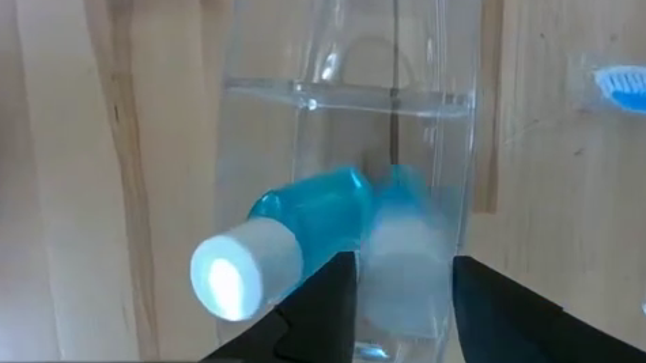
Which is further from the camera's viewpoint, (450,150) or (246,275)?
(450,150)

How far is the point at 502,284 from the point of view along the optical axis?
0.083 metres

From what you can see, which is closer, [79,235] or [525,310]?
[525,310]

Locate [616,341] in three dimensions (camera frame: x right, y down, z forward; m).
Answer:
(0.043, 0.024, 0.060)

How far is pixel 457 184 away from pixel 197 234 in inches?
4.97

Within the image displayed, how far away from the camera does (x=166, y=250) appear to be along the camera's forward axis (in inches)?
8.88

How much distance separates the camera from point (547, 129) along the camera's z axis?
0.606ft

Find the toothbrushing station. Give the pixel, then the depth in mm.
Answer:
(350,151), 197 mm

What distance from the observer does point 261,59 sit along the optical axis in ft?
0.680

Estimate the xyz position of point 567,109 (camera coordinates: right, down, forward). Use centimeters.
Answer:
(10.6, -3.1, 18.2)

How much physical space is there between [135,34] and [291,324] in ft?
0.633

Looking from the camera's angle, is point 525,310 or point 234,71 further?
point 234,71

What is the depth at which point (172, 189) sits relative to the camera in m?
0.222

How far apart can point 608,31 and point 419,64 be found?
0.081 metres

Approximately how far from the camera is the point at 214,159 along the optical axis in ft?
0.712

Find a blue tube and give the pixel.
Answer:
(282,235)

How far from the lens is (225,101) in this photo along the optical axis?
0.213 m

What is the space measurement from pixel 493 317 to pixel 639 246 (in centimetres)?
14.9

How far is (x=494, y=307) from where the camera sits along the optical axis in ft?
0.246
